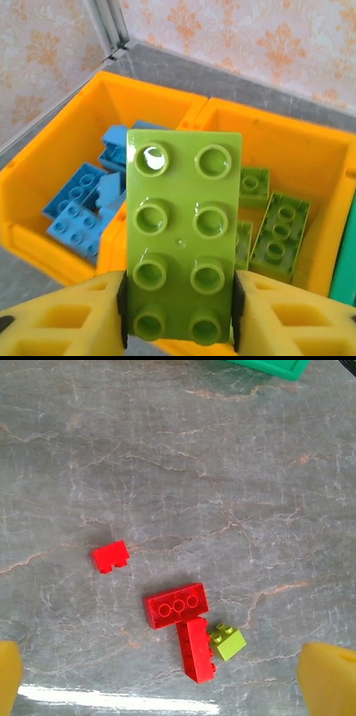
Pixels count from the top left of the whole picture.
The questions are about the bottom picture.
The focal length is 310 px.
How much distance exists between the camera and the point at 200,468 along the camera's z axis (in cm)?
37.6

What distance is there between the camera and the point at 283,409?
43.6cm

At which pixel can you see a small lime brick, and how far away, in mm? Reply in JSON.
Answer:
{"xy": [227, 641], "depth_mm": 332}

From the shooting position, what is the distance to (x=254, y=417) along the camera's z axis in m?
0.41

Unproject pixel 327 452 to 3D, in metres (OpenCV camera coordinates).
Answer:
(0.212, -0.121, 0.460)

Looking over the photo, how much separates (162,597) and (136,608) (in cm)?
3.0

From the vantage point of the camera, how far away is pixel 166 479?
1.171 feet

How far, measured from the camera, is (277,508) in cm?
41.5

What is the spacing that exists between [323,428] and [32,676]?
0.48 m

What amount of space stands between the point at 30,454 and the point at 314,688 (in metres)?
0.31

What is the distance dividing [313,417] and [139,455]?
269 millimetres

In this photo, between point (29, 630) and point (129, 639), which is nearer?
point (29, 630)

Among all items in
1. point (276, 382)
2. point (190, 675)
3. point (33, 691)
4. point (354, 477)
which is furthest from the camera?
point (354, 477)

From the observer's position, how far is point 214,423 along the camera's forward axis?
15.35 inches

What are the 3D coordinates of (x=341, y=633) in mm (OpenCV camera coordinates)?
(220, 129, 436)

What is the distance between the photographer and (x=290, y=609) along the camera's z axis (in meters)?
0.41

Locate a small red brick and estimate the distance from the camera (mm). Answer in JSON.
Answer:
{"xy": [111, 556], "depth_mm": 292}

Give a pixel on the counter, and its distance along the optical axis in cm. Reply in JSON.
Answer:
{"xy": [262, 468], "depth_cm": 41.2}

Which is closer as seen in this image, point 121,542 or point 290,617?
point 121,542

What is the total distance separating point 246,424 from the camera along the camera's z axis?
409 millimetres
